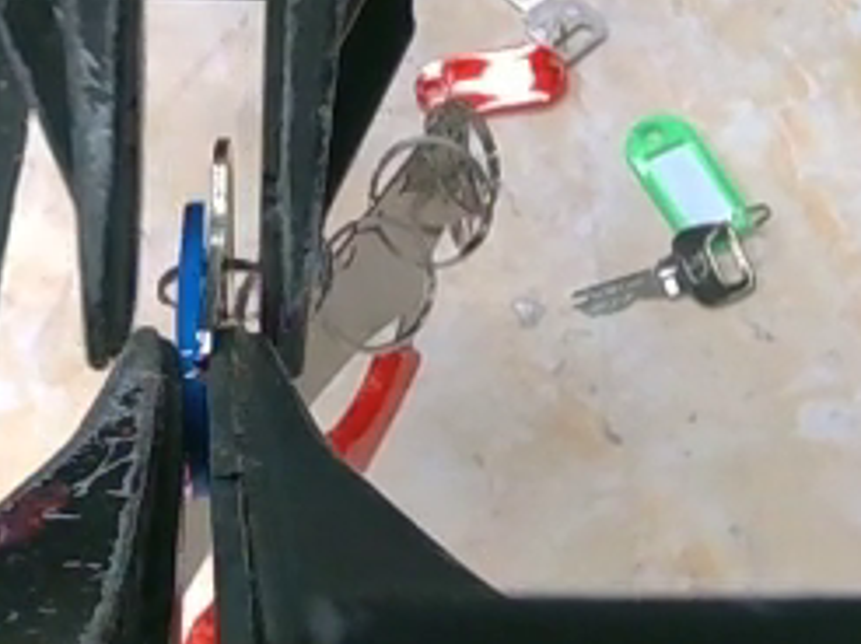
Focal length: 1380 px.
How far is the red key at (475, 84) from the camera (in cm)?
43.9
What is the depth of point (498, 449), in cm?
38.7
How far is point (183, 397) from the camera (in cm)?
12.6
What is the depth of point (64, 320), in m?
0.424
